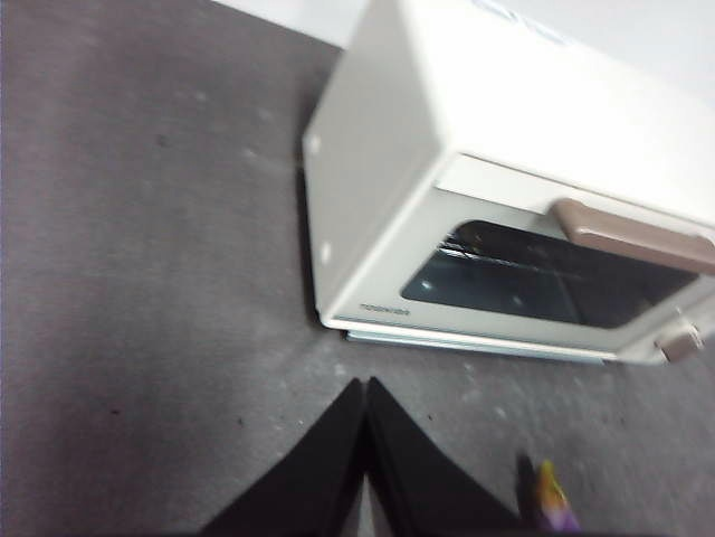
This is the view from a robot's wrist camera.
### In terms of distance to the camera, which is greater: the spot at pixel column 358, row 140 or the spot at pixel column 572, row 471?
The spot at pixel column 572, row 471

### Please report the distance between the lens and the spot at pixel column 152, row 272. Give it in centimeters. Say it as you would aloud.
Thirty-seven centimetres

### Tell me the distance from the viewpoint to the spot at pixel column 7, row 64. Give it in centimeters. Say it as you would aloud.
Forty-three centimetres

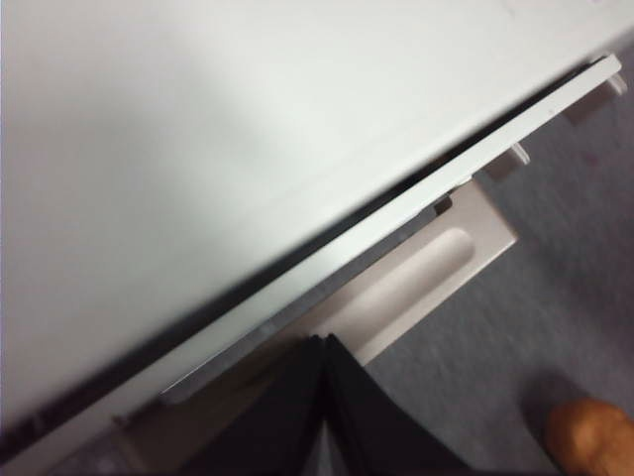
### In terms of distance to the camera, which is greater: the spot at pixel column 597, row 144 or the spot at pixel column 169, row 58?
The spot at pixel column 597, row 144

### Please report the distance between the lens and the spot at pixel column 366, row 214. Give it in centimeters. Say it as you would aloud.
Thirteen centimetres

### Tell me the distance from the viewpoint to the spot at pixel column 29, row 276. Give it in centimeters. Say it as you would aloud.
Eleven centimetres

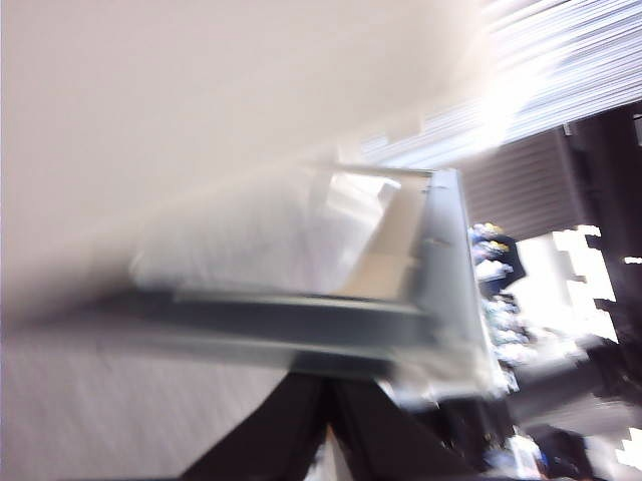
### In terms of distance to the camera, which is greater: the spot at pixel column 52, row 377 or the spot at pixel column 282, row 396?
The spot at pixel column 52, row 377

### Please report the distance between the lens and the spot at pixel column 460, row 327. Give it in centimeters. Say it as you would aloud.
Ten centimetres

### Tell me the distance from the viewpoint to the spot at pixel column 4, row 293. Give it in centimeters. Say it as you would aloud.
Twenty centimetres

